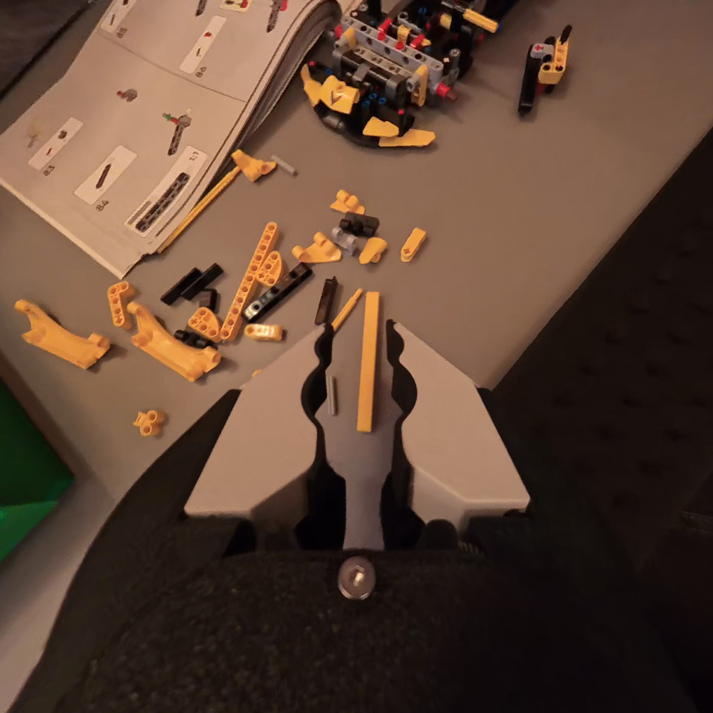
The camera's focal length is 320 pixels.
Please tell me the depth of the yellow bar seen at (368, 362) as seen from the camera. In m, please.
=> 0.192 meters.
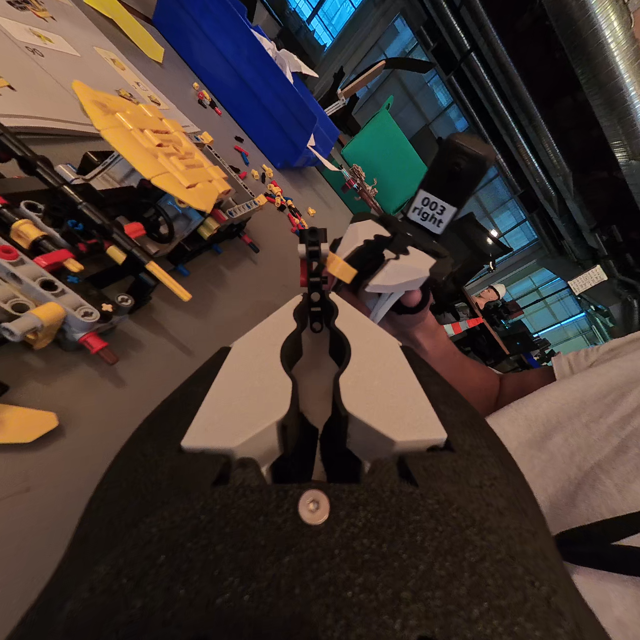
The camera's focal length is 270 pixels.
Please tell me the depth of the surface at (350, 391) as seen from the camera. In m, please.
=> 0.078 meters.
